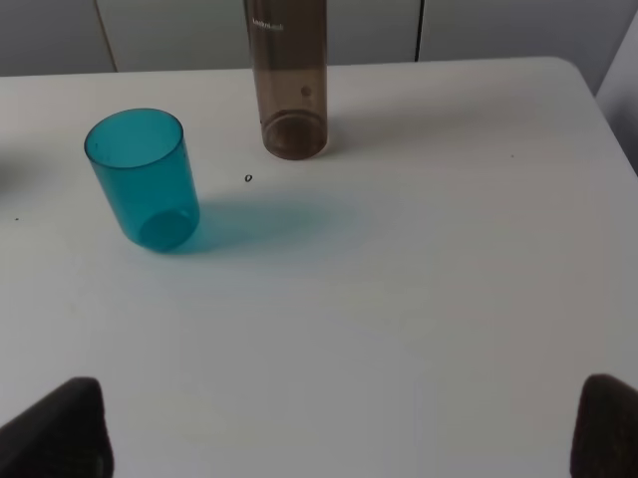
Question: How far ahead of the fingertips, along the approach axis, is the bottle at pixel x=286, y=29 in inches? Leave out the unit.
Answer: 15.7

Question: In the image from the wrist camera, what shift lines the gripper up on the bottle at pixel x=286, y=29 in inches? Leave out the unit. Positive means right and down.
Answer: (-0.7, -1.7)

